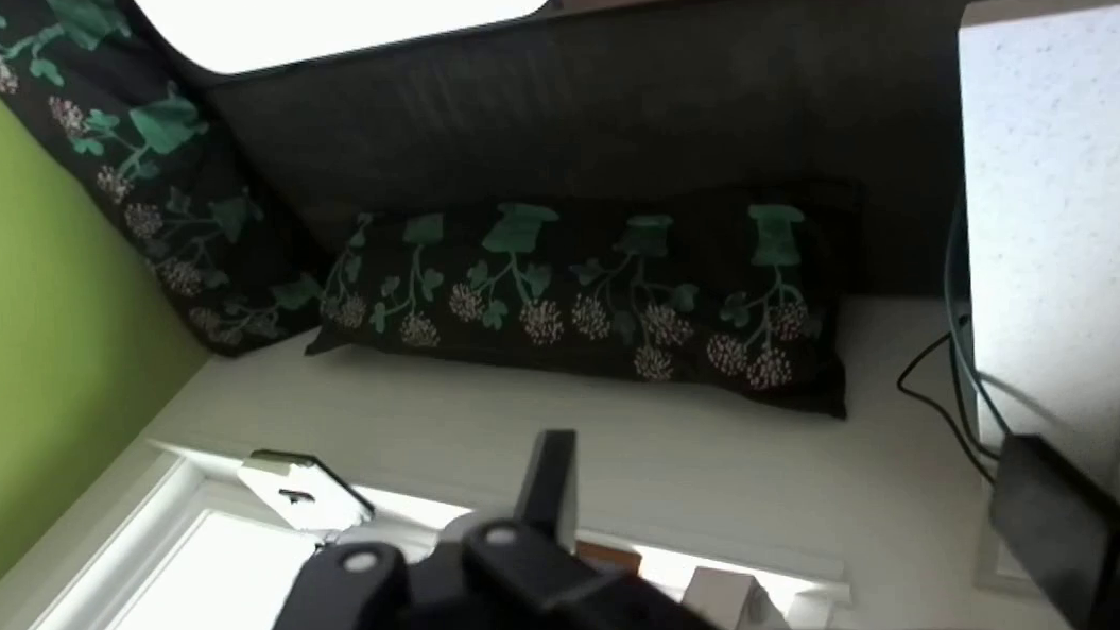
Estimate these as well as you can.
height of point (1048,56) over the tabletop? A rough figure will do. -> 0 cm
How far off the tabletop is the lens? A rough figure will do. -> 58 cm
